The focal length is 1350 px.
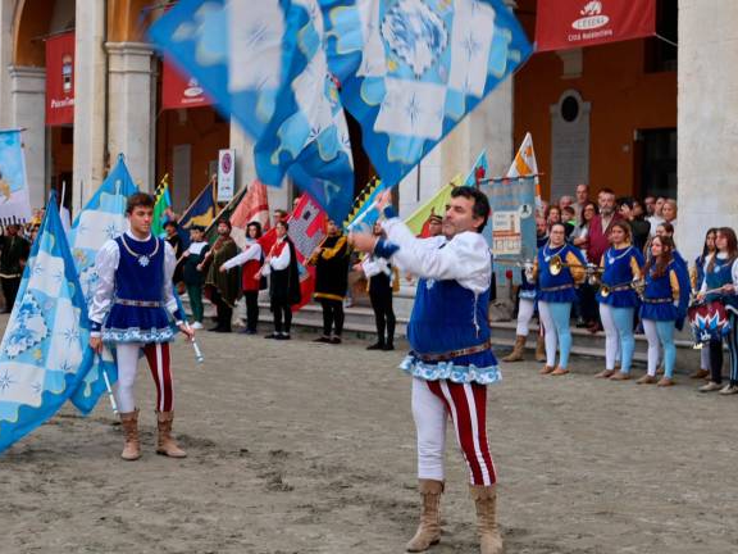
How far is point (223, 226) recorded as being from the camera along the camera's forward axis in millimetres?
21224

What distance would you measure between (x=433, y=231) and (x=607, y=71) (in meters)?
9.03

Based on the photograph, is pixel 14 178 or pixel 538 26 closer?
pixel 538 26

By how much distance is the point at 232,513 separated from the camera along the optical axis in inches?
291

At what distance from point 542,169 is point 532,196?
27.7ft

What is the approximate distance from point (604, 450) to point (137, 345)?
342cm

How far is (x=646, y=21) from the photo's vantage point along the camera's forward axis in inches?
649

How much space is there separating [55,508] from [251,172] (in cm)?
1705

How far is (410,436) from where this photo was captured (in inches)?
407

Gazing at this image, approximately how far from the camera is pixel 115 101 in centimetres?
2757

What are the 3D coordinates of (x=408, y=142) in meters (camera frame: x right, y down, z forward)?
(0.19, -0.64, 6.43)

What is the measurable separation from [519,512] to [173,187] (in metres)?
28.2

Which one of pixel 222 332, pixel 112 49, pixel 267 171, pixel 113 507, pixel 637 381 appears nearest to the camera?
pixel 267 171

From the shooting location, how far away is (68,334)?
32.5ft

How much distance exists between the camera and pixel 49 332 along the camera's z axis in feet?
32.3

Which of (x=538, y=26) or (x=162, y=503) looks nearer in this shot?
(x=162, y=503)

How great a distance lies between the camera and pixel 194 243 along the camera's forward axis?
2205 centimetres

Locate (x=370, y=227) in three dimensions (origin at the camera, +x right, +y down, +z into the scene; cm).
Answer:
(1, -25, 690)

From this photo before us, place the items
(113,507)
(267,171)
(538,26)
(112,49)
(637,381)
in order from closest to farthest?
(267,171) → (113,507) → (637,381) → (538,26) → (112,49)

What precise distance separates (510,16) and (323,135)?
5.35 feet

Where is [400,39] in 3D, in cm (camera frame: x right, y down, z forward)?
(15, -113, 646)

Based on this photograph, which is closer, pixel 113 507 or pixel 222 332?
pixel 113 507

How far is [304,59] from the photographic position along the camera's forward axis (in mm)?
5978
